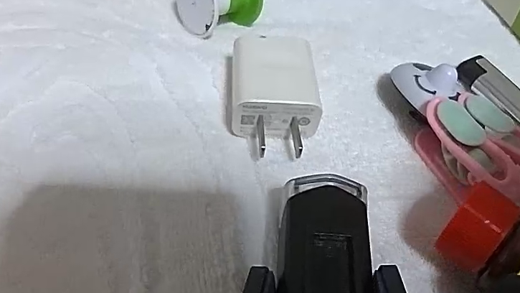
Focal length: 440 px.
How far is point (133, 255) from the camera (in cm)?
12.4
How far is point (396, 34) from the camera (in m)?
0.23
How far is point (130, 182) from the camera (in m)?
0.14
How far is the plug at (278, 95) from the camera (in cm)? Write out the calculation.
Actual size: about 3.2 cm
Endpoints: (231, 94), (319, 97)
Size in the image = sqrt((319 - 231)^2 + (97 - 94)^2) = 88 px
Depth = focal length * actual size / size in the image = 440 * 3.2 / 88 = 16.0 cm
